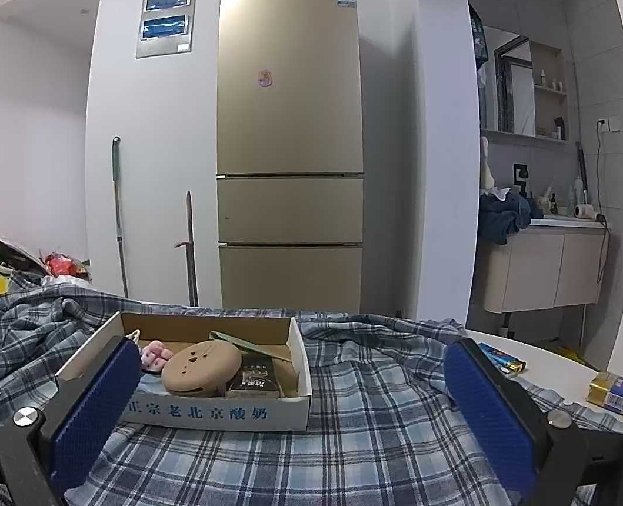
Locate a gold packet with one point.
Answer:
[619,395]

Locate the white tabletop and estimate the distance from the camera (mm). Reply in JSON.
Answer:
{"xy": [555, 367], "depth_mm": 376}

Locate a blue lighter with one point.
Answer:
[499, 356]

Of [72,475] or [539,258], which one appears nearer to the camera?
[72,475]

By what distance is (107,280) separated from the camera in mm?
1830

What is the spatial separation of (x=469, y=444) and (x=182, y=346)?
1.169 ft

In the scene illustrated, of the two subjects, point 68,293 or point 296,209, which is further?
point 296,209

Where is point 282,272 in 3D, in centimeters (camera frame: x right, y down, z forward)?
(-10.6, 7.2, 131.3)

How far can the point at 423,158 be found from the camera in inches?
52.73

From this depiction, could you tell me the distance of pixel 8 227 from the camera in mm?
2251

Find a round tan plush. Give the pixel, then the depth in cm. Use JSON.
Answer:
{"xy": [202, 367], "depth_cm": 31.0}

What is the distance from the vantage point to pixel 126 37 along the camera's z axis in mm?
1563

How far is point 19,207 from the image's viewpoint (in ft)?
7.732

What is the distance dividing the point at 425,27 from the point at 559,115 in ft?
3.587

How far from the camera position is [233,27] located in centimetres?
112.7

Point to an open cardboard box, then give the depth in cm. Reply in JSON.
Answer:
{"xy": [219, 412], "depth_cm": 28.1}

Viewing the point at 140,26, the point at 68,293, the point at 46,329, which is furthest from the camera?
the point at 140,26

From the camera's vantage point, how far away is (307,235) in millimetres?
1288

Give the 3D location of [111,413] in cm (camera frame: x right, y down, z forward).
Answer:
(-5.3, 4.5, 8.1)

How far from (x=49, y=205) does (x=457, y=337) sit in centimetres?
350.6

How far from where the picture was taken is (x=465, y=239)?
1.363 metres

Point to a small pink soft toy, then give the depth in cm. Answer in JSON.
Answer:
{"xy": [155, 353], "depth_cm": 34.2}

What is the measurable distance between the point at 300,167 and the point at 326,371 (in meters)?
0.940
